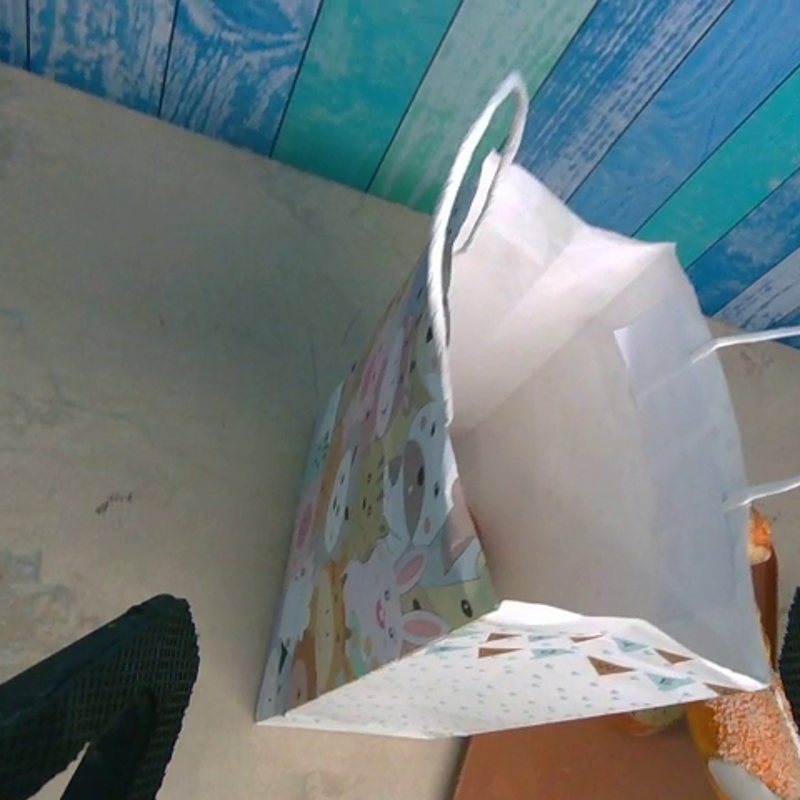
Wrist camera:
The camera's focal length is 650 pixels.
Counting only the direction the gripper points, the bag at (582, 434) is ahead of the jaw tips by 25.4 cm.
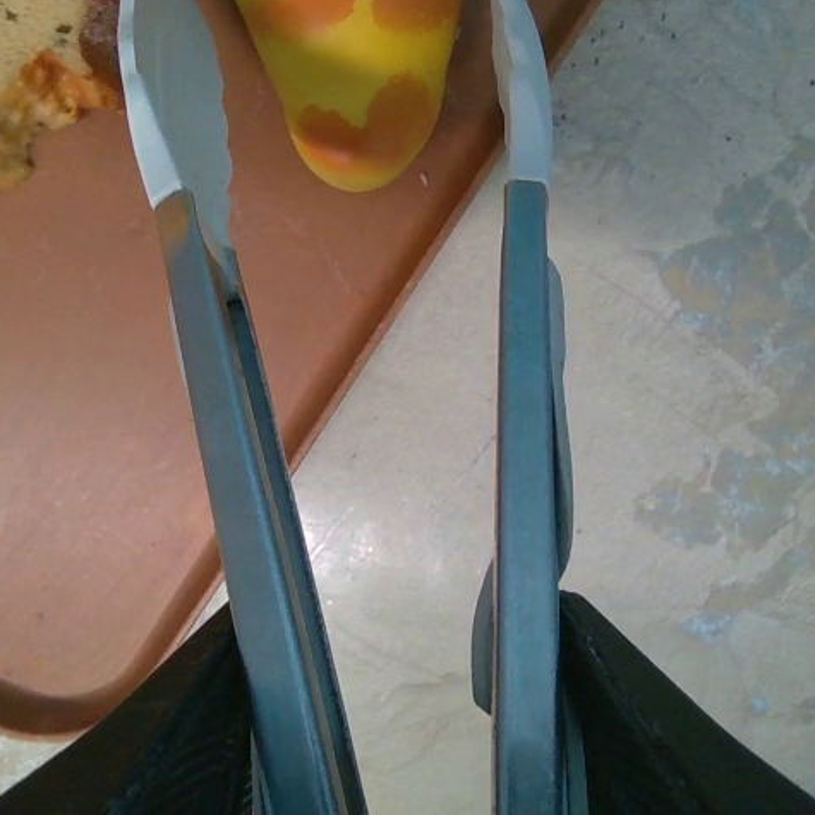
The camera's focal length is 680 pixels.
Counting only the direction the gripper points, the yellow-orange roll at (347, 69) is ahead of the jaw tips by 10.5 cm.
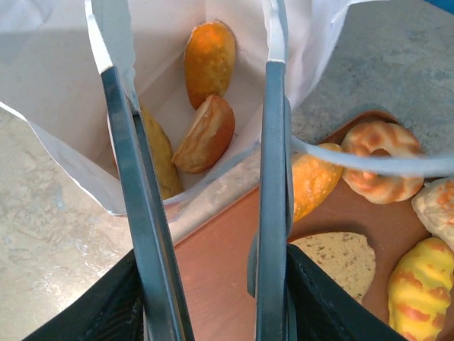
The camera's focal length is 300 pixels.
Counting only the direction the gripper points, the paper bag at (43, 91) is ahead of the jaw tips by 12.9 cm.
